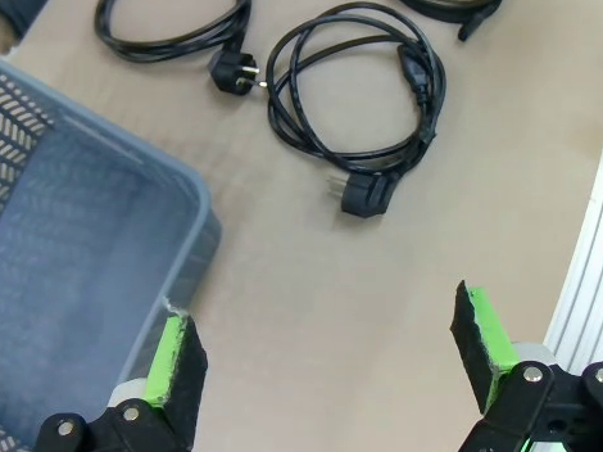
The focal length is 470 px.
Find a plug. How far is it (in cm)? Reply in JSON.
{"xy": [234, 68], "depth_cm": 37.5}
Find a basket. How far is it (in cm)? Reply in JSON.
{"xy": [68, 231], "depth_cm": 36.5}
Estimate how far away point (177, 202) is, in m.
0.379
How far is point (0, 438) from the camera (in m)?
0.302
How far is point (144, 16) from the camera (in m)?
0.410
